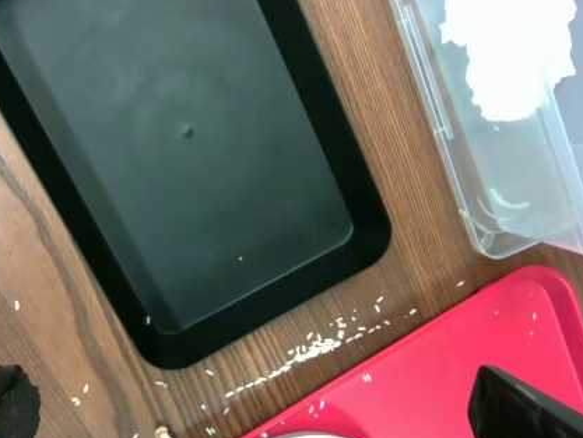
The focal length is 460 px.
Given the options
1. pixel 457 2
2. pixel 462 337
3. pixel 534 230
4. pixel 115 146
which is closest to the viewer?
pixel 115 146

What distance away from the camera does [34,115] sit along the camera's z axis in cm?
27.9

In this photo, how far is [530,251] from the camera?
0.402m

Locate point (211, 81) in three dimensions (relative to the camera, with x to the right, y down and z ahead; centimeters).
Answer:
(-5.5, -9.4, 30.9)

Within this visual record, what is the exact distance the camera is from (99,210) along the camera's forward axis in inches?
11.65

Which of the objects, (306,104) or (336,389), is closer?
(306,104)

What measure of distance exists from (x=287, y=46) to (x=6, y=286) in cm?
25.1

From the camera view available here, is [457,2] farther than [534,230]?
No

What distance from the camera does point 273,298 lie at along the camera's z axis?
0.336 meters

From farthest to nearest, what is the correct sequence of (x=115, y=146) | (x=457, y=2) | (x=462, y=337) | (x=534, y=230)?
1. (x=462, y=337)
2. (x=534, y=230)
3. (x=457, y=2)
4. (x=115, y=146)

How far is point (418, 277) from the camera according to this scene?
37.4cm

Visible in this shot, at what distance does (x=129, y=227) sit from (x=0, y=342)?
116 mm

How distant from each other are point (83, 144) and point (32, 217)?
0.192 ft

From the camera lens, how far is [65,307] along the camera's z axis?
0.974 feet

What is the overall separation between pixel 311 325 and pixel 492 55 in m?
0.226

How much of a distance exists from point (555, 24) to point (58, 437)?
0.467 m

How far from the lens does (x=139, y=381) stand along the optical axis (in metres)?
0.317

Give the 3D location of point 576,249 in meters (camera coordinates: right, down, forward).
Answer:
(0.182, 0.020, 0.303)

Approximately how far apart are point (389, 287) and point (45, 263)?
255 millimetres

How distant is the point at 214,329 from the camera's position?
1.067ft

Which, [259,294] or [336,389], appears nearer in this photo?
[259,294]

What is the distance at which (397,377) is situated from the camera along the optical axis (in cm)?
37.6

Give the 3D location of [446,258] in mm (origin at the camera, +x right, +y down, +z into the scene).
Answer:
(125, 32, 380)
